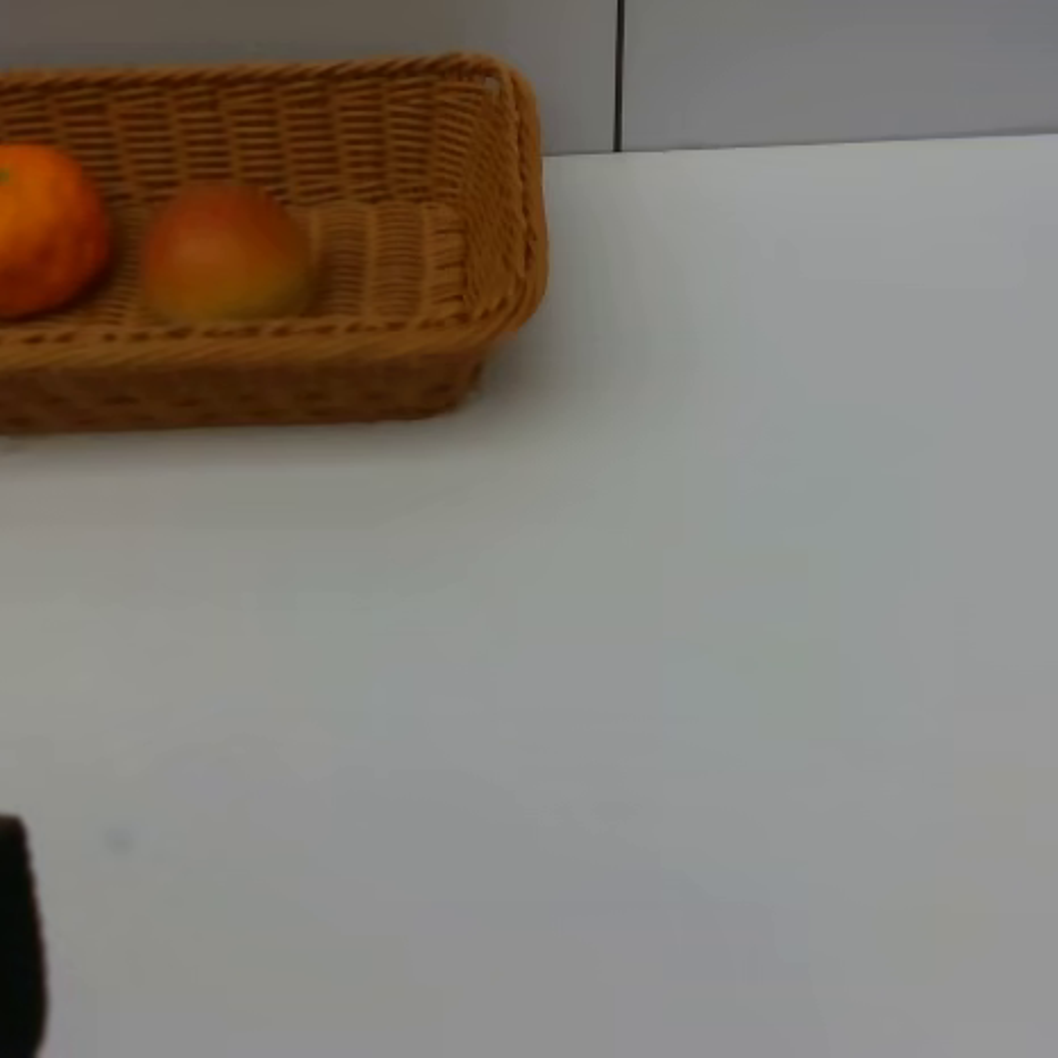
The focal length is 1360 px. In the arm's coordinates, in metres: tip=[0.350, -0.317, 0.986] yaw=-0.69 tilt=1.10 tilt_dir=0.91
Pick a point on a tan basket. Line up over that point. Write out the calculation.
Tan basket: pixel (359, 366)
Spot straight below the gripper: below the picture
Gap right in the picture ~ -0.068 m
Gap up in the picture ~ 0.301 m
Picture right, in the arm's axes = (cos(yaw), sin(yaw)) = (cos(-0.69), sin(-0.69)) = (0.771, -0.637)
Picture up, in the arm's axes = (-sin(yaw), cos(yaw)) = (0.637, 0.771)
Move = gap right * picture right + gap up * picture up = -0.068 * (0.771, -0.637) + 0.301 * (0.637, 0.771) = (0.139, 0.275) m
New position = tip + move = (0.350, -0.317) + (0.139, 0.275) = (0.489, -0.042) m
Distance to move = sqrt(0.139**2 + 0.275**2) = 0.308 m
Lined up before moving (within 0.02 m)? 0.308 >= 0.02, so no
